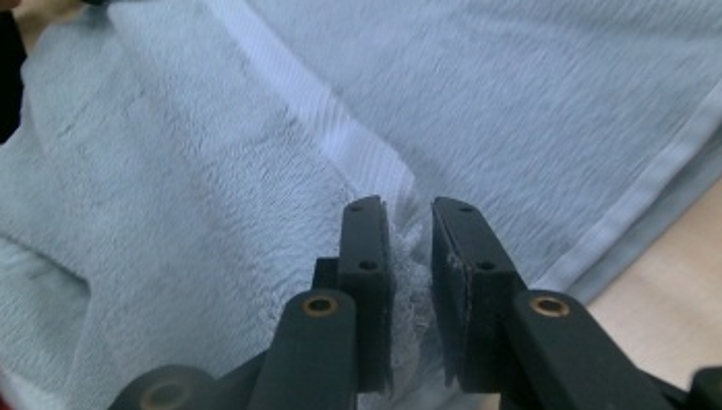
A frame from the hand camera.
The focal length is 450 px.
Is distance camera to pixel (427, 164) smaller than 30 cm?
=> Yes
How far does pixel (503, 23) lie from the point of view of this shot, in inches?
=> 7.5 in
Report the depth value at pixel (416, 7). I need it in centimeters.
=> 21.4 cm
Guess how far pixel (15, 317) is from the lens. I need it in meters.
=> 0.205 m
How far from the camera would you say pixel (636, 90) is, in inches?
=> 6.1 in
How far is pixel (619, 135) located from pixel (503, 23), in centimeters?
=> 7.4 cm
